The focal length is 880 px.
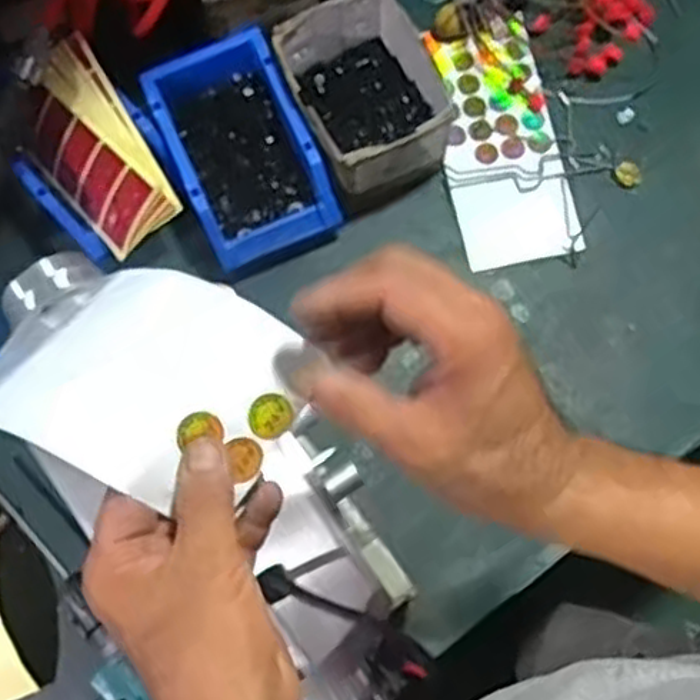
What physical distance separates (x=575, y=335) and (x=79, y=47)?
501 mm

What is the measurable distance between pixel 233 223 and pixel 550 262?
28.9 centimetres

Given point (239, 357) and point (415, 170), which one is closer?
point (239, 357)

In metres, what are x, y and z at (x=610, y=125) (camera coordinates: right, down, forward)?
(0.243, -0.210, 0.834)

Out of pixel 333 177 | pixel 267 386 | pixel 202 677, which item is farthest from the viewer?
pixel 333 177

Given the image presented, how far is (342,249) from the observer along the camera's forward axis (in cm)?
82.5

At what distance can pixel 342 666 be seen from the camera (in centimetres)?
57.3

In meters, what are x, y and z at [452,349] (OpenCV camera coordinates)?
(0.042, 0.000, 0.364)

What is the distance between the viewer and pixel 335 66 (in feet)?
2.731

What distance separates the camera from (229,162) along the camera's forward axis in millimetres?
818

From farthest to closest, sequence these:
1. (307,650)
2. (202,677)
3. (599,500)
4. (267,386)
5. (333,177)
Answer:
(333,177)
(307,650)
(267,386)
(599,500)
(202,677)

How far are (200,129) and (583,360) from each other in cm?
40.5

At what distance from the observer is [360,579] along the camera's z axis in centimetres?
54.9

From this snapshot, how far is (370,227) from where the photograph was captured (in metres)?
0.820

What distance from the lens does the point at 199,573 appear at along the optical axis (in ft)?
1.187

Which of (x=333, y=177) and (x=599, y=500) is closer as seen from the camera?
(x=599, y=500)

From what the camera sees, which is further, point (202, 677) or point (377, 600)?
point (377, 600)

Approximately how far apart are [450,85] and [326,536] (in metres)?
0.500

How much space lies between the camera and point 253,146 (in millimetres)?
820

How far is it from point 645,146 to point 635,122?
26mm

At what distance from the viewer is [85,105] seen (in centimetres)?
78.0

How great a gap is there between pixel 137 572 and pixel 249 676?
6.9 cm

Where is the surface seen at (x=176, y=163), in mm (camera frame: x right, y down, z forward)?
(-149, -159, 767)
